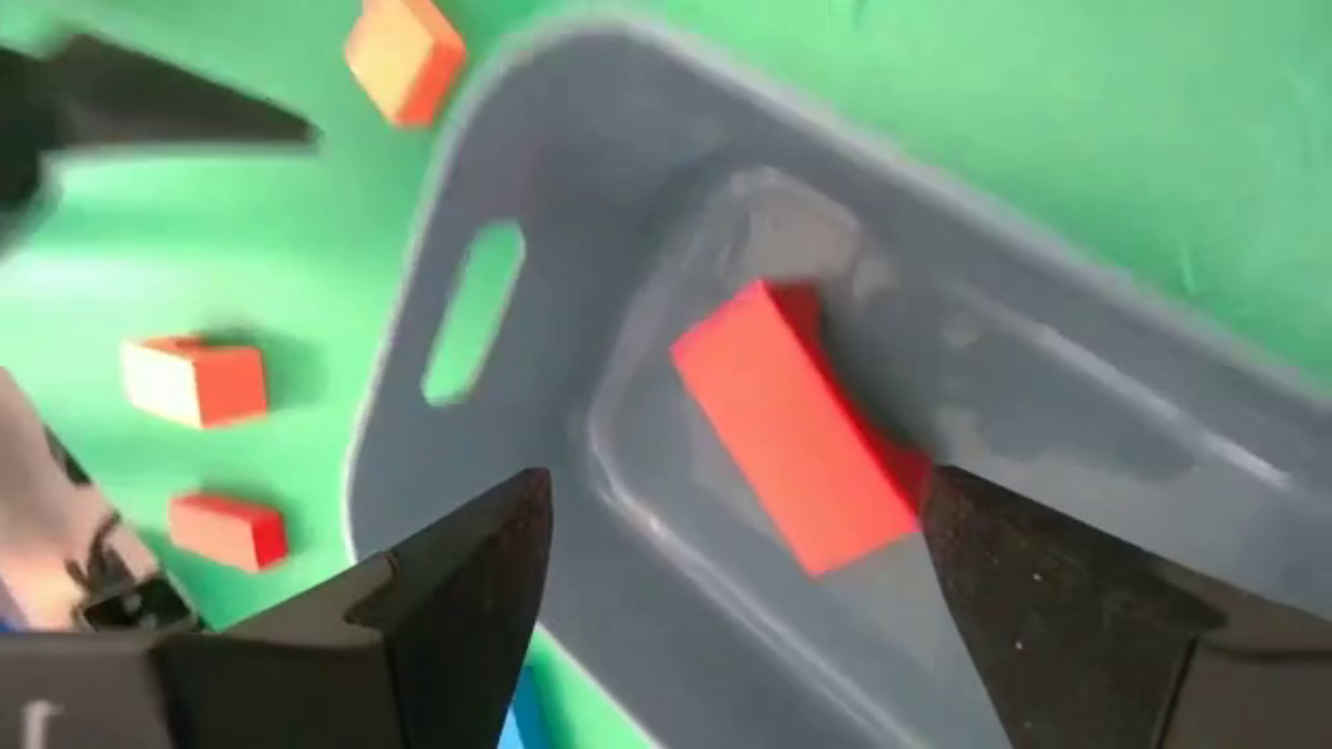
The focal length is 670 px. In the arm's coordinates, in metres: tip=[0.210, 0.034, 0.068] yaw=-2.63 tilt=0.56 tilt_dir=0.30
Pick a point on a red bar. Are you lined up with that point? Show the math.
Red bar: at (802, 427)
Where the gripper would land: (816, 424)
Gap right in the picture ≈ -0.003 m
Gap up in the picture ≈ -0.001 m
Picture right, in the arm's axes = (cos(yaw), sin(yaw)) = (cos(-2.63), sin(-2.63)) = (-0.872, -0.490)
Picture up, in the arm's axes = (-sin(yaw), cos(yaw)) = (0.490, -0.872)
Move = gap right × picture right + gap up × picture up = -0.003 × (-0.872, -0.490) + (-0.001) × (0.490, -0.872) = (0.002, 0.002) m
Goal = tip + move = (0.210, 0.034) + (0.002, 0.002) = (0.212, 0.036) m
Distance to move = √(0.002² + 0.002²) = 0.003 m
Lined up (within 0.02 m)? 0.003 < 0.02, so yes
